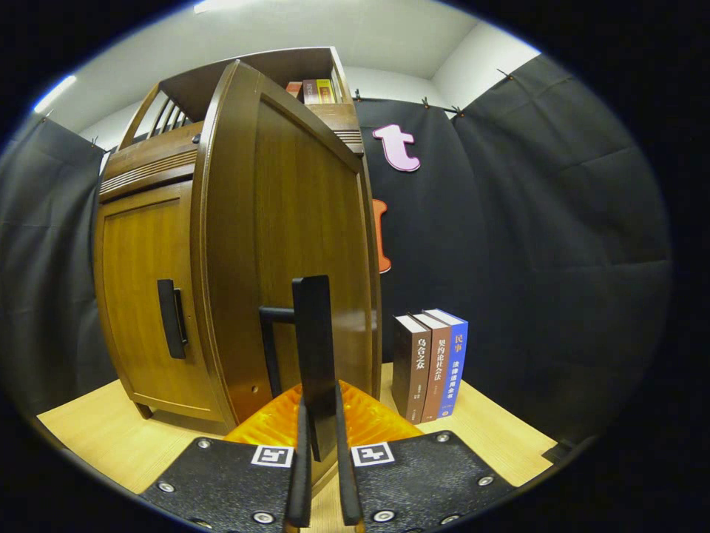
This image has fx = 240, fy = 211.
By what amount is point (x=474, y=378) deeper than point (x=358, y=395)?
74.7 cm

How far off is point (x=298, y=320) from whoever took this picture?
11.2 cm

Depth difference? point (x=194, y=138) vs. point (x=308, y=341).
18.0 cm

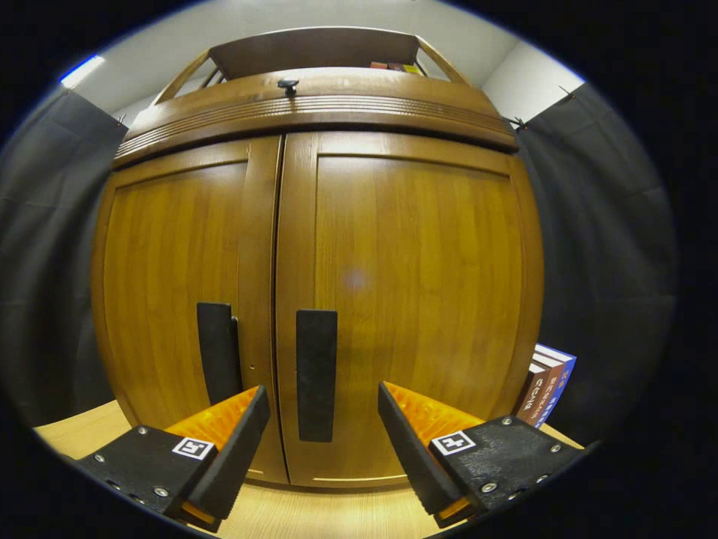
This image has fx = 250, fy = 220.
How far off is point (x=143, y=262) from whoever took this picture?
18.7 cm

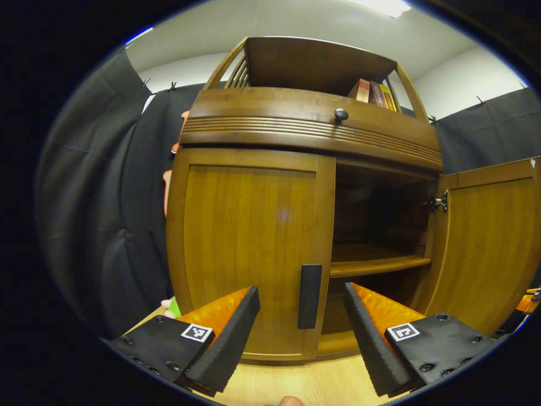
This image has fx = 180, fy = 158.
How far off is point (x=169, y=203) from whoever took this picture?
27.2 cm

